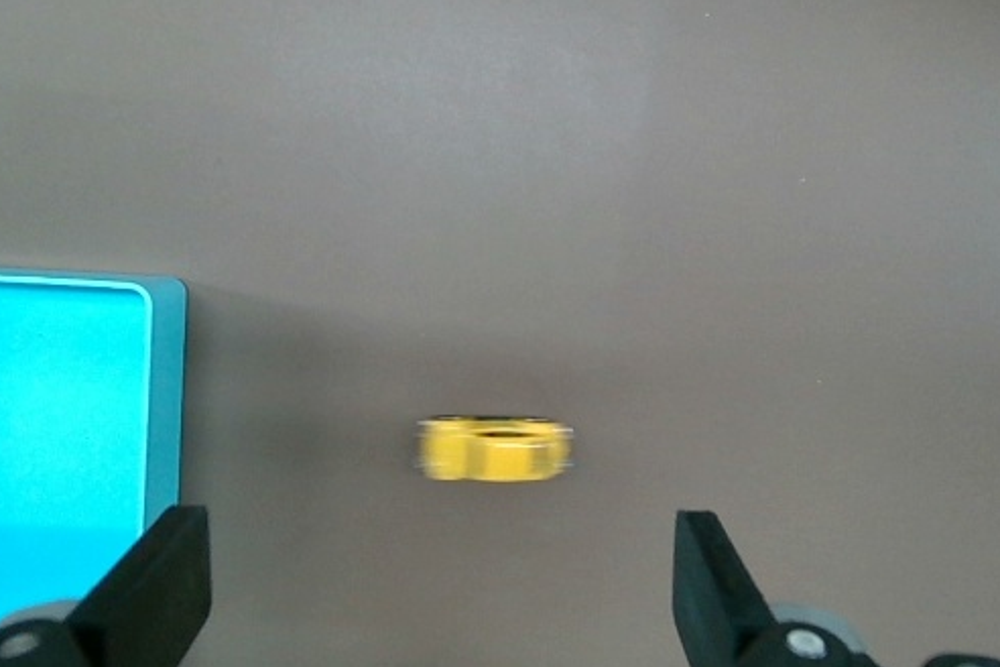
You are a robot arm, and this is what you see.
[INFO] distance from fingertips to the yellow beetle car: 16.7 in
